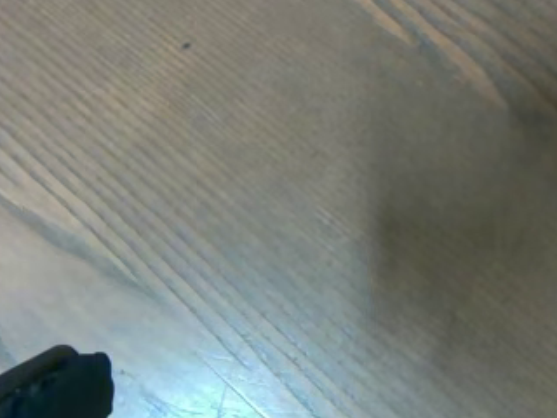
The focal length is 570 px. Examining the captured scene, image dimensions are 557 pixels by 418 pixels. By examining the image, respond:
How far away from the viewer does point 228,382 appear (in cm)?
27.4

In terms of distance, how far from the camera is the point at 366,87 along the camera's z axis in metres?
0.29

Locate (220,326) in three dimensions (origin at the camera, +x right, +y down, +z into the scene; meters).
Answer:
(-0.026, 0.056, 0.280)

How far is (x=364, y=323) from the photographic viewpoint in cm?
27.0

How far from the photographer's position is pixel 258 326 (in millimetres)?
277

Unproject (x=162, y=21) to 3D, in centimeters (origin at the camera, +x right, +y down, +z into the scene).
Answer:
(-6.2, -10.2, 31.7)

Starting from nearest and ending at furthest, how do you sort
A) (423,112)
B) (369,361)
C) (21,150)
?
(369,361) < (423,112) < (21,150)

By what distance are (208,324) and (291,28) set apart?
160mm

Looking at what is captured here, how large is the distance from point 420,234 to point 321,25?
125 mm

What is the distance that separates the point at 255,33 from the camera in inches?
12.13

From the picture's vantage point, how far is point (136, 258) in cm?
29.2

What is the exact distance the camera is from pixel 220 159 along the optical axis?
0.30 m

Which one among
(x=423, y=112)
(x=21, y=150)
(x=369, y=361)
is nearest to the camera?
(x=369, y=361)

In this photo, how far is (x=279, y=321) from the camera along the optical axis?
276mm

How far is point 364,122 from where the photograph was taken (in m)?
0.29

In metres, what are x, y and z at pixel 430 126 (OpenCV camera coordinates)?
(0.079, -0.043, 0.284)

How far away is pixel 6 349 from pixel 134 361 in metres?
0.06

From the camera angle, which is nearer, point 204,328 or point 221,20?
point 204,328

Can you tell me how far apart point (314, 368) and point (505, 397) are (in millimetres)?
90

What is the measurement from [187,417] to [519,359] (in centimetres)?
15.7

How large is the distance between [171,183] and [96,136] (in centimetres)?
4.8

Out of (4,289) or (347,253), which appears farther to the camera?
(4,289)

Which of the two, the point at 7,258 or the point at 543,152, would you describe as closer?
the point at 543,152
